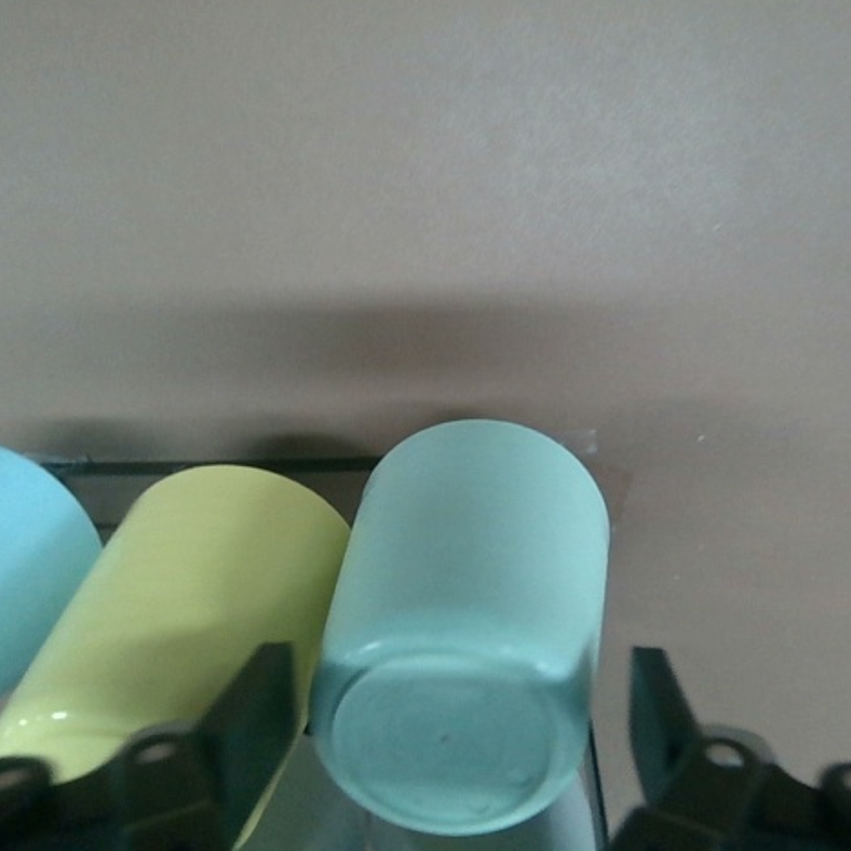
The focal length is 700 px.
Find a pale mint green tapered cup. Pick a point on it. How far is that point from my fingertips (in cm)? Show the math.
Where the fingertips would meet: at (468, 674), depth ≈ 16.4 cm
Pale mint green tapered cup: at (450, 688), depth ≈ 14.3 cm
Ahead = object depth - fingertip depth = 14.3 - 16.4 = -2.1 cm
Right of the fingertips ≈ -0.2 cm
Down from the fingertips ≈ -0.5 cm
Total distance = √(ahead² + right² + down²) = √((-2.1)² + (-0.2)² + (-0.5)²) = 2.2 cm
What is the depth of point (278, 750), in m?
0.143
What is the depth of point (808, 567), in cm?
30.5
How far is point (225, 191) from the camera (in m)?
0.262
